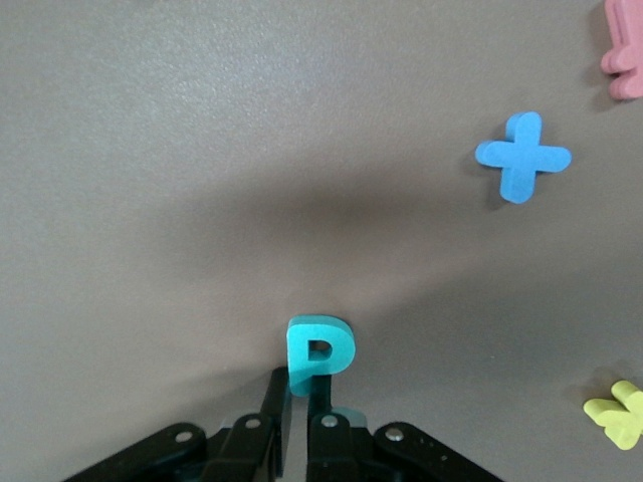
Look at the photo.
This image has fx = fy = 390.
Estimate depth: pixel column 383, row 186.
=> 5.4 in
Estimate depth: pixel column 519, row 438.
=> 6.5 in
Estimate depth: pixel column 448, row 261.
=> 5.7 in
Estimate depth: pixel column 584, row 360.
=> 6.2 in
Estimate depth: pixel column 233, row 463.
=> 3.6 in
Estimate depth: pixel column 182, row 359.
=> 6.0 in
What depth does the camera see pixel column 578, row 198 at?
=> 5.6 in
